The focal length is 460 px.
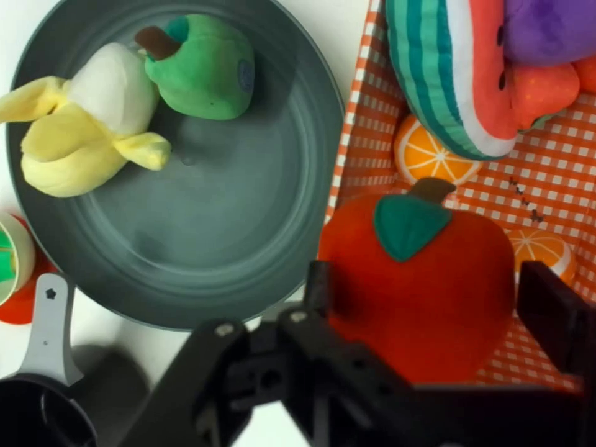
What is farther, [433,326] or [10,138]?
[10,138]

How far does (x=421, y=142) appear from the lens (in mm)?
271

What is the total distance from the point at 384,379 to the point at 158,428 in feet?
0.142

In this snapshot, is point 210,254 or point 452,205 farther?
point 210,254

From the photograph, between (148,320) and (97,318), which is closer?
(148,320)

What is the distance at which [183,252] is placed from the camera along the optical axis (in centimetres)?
36.8

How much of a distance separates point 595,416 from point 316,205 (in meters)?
0.265

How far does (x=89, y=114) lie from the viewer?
0.968ft

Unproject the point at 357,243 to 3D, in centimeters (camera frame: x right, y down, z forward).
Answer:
(2.0, 0.7, 15.3)

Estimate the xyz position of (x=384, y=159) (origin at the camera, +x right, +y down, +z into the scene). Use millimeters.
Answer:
(54, -40, 282)

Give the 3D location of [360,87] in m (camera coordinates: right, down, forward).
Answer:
(0.031, -0.067, 0.222)

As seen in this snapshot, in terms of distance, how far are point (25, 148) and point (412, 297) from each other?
251mm

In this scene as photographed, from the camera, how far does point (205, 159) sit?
1.149 feet

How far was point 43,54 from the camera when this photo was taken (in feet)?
1.090

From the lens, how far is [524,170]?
294 millimetres

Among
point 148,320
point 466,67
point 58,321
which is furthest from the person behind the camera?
point 148,320

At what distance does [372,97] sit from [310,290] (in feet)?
0.449

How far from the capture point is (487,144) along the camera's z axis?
0.227 m

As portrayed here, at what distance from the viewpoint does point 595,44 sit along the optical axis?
0.634 ft

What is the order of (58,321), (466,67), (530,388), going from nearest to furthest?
1. (530,388)
2. (466,67)
3. (58,321)

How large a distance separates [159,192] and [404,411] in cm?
31.7

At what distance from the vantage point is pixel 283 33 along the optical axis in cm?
30.4

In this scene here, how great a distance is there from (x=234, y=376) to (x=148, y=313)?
0.266 m
